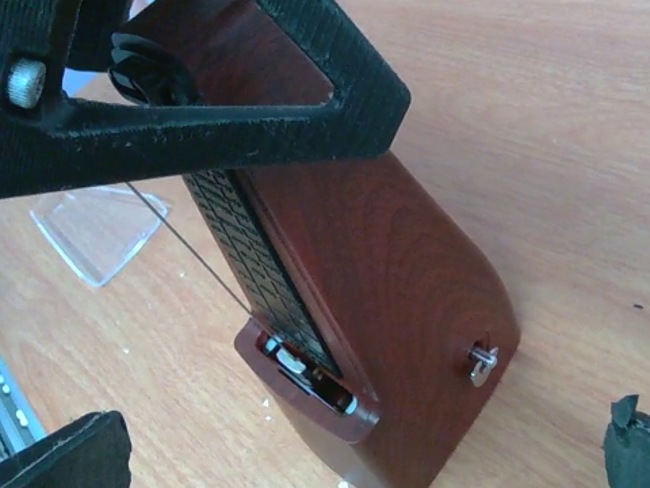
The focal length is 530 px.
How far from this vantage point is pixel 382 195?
0.167 m

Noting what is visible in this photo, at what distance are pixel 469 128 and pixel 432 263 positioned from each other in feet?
0.642

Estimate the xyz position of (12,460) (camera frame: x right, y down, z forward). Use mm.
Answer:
(-42, 29, 74)

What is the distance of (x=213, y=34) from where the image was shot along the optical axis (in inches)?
4.94

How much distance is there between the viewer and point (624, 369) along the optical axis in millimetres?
225

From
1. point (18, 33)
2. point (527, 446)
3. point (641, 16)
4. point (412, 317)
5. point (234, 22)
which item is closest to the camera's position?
point (18, 33)

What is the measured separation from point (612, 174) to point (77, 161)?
0.286 m

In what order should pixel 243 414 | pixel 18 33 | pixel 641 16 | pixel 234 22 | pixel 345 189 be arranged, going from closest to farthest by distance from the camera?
pixel 18 33 → pixel 234 22 → pixel 345 189 → pixel 243 414 → pixel 641 16

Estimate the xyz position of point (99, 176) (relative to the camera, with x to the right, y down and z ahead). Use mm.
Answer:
(-36, -11, 88)

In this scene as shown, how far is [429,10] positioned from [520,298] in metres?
0.306

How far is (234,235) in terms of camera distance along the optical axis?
16.7cm

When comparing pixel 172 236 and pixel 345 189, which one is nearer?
pixel 345 189

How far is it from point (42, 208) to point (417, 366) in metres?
0.432

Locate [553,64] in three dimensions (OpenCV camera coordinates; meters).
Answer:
(0.159, -0.125, 0.361)

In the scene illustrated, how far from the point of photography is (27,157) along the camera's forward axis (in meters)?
0.081

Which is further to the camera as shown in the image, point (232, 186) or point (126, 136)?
point (232, 186)

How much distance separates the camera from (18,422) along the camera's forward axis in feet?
1.153

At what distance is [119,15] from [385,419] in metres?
0.157

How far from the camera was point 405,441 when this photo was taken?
201 millimetres

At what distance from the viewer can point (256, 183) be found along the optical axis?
139mm

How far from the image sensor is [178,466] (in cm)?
28.4

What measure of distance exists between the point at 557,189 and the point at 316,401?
19.0 cm

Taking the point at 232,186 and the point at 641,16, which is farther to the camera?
the point at 641,16
